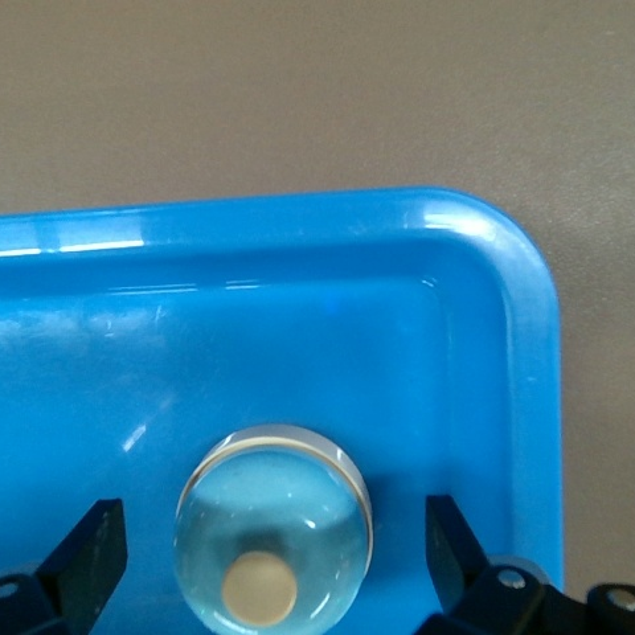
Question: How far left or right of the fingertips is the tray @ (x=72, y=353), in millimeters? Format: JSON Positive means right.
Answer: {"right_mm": -71}

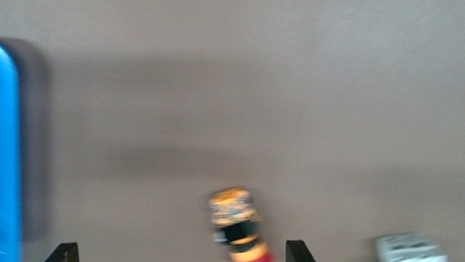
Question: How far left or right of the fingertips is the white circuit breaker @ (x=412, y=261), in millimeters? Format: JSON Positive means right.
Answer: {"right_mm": 185}

